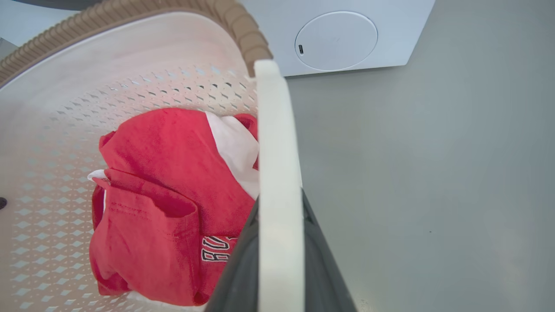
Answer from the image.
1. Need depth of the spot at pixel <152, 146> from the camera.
Its depth is about 19.4 centimetres.
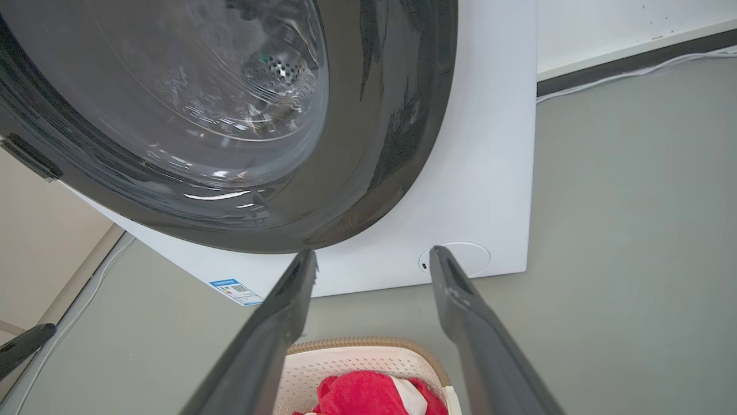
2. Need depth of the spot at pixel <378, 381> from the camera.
Its depth is about 34.9 centimetres.
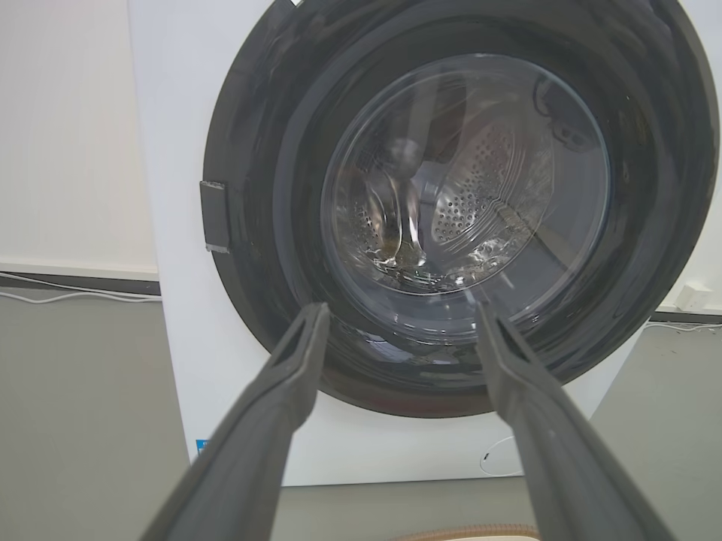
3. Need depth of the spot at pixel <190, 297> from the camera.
Its depth is about 38.9 centimetres.
